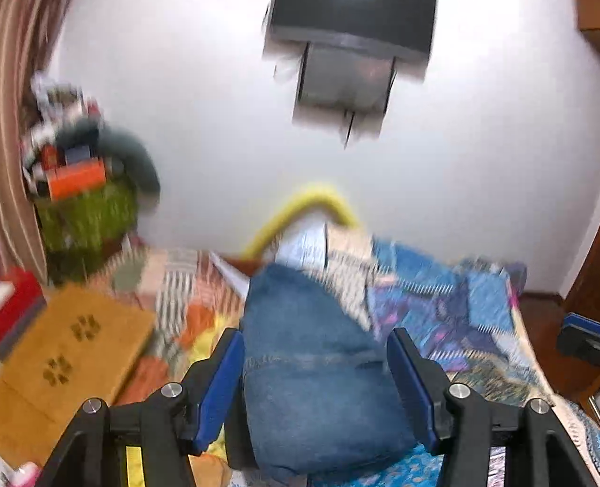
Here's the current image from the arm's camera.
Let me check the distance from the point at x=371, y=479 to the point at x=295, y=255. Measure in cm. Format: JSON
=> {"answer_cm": 49.2}
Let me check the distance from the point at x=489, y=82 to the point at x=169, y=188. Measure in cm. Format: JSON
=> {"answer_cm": 176.4}
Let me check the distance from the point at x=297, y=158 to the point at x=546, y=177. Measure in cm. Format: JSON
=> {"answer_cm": 152.4}
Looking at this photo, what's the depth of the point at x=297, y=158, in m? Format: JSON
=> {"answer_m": 1.340}
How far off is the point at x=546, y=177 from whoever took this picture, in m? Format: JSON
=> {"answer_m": 1.274}
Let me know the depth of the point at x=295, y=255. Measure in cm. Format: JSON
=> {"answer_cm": 66.8}
